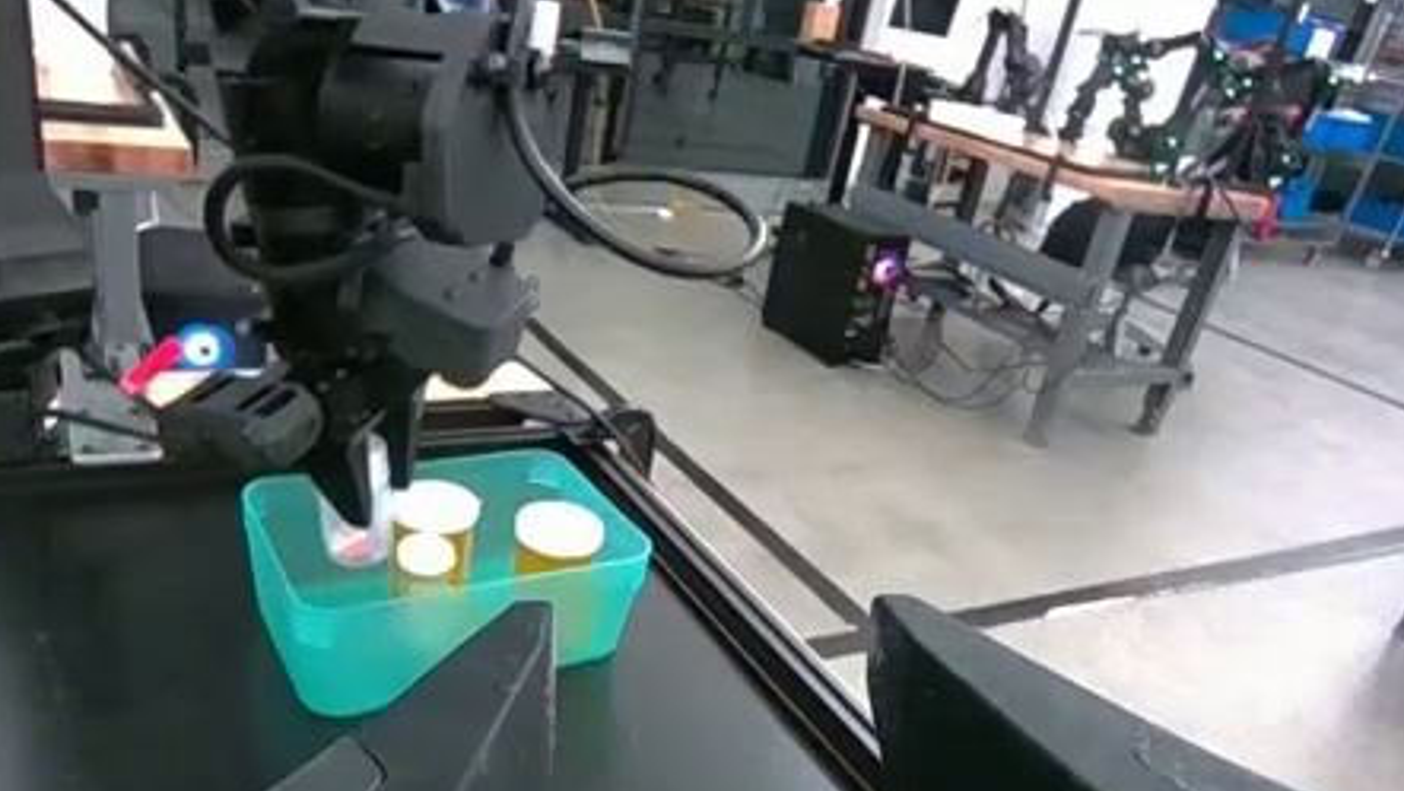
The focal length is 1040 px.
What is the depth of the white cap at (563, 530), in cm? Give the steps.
True size ≈ 4.4 cm
Opposite edges: (516, 530), (601, 530)
Size in pixels = 601 − 516 = 85 px
Depth = focal length × true size ÷ size in pixels = 1040 × 4.4 ÷ 85 = 53.8 cm
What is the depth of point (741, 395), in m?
3.20
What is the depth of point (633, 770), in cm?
47.8
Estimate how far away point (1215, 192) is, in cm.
298.0
